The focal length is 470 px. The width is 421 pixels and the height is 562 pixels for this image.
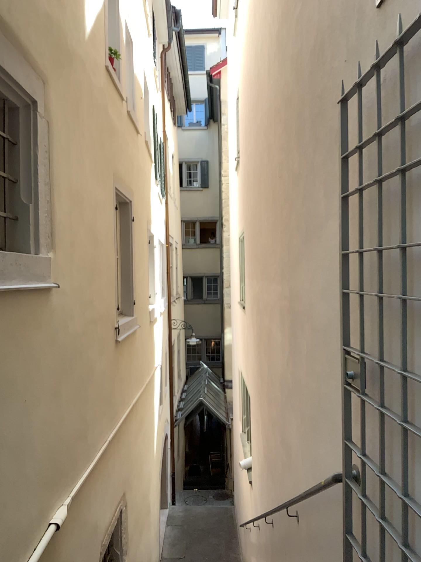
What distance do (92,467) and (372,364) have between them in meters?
3.09

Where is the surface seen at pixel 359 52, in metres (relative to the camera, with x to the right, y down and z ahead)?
(0.57, -0.87, 1.82)

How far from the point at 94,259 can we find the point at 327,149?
2509mm

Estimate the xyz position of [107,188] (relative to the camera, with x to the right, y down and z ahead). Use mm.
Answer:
(-1042, -907, 4754)

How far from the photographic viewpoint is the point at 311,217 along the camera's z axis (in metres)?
2.81

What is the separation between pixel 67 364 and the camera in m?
3.39

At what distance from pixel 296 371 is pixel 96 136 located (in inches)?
107

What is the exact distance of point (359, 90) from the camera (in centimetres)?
169

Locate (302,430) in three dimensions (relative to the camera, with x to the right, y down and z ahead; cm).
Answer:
(60, 100, 314)

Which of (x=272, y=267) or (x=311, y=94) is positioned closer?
(x=311, y=94)

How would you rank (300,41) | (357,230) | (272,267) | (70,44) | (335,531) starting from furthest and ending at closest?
(272,267) > (70,44) > (300,41) > (335,531) > (357,230)

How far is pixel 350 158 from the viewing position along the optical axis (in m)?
1.82

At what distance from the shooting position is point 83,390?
150 inches

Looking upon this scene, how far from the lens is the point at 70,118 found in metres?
3.57

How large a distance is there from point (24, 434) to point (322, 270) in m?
1.82

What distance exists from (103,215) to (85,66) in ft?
4.28

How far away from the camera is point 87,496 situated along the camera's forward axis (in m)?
3.88

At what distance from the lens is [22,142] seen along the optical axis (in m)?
2.84

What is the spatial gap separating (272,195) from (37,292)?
2.34m

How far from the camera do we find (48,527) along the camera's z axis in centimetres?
301

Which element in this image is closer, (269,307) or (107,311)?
(269,307)

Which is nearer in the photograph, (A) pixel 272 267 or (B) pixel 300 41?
(B) pixel 300 41

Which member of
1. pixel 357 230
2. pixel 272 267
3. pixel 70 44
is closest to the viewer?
pixel 357 230
